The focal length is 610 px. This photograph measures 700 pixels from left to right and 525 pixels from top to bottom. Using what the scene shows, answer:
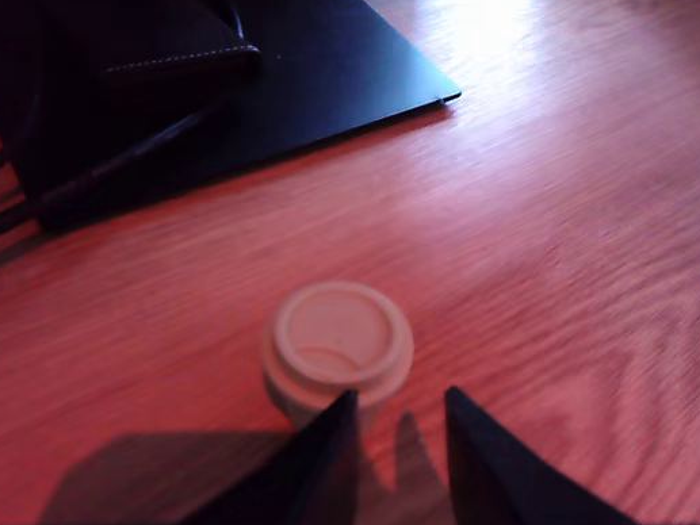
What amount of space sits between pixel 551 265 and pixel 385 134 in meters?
0.09

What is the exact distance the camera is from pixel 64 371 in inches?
7.14

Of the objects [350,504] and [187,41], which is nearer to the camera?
[350,504]

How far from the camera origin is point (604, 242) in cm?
22.9

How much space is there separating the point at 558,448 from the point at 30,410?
0.485 ft

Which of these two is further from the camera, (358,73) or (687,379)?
(358,73)

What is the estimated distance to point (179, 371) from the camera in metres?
0.18

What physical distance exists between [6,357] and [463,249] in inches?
5.93

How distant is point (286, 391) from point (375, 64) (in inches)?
7.49

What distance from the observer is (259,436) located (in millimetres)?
172

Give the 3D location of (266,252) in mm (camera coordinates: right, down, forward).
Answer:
(-29, -4, 216)

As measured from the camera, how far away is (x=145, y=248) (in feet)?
0.70

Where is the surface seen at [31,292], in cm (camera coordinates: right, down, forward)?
(-10.0, 1.0, 19.8)

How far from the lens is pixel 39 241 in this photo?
0.698 feet

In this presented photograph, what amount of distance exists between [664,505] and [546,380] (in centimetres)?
4.5

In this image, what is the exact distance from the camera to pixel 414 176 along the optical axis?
0.811ft

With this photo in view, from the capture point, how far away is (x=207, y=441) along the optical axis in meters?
0.17

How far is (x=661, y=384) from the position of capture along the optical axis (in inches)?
7.49

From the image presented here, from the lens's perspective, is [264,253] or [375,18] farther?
[375,18]

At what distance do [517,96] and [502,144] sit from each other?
39 mm

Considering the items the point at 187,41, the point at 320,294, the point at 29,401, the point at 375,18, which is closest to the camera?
the point at 320,294

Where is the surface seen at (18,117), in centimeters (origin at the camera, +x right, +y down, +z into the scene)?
(-12.6, -5.5, 24.0)

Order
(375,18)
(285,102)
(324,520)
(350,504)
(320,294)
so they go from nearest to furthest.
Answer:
(324,520) → (350,504) → (320,294) → (285,102) → (375,18)
